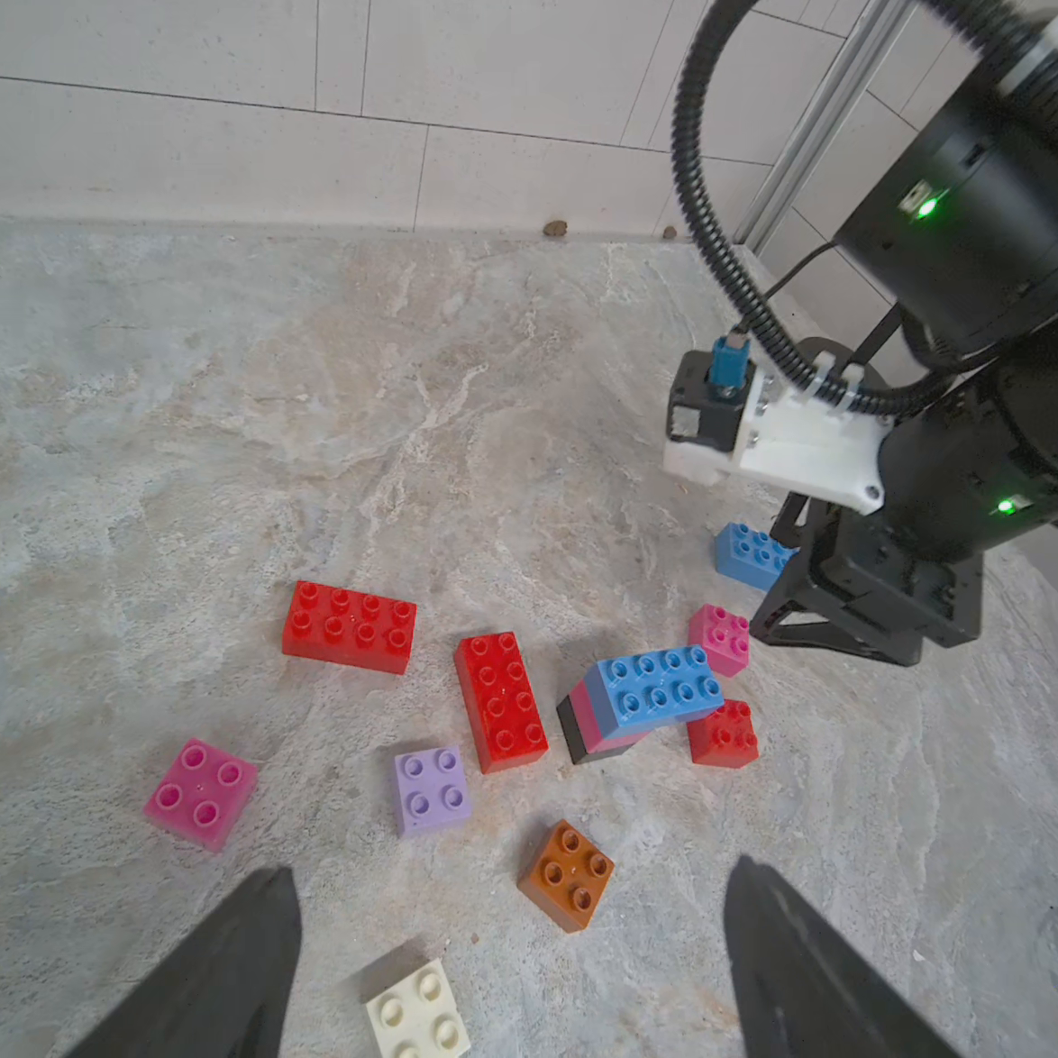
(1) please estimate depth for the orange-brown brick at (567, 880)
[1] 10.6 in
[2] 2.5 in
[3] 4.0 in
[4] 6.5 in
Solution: 1
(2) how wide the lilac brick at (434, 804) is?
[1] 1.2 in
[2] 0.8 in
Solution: 1
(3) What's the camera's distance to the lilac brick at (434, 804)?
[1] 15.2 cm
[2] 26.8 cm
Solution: 2
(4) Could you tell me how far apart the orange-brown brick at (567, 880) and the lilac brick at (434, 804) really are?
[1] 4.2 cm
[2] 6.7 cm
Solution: 2
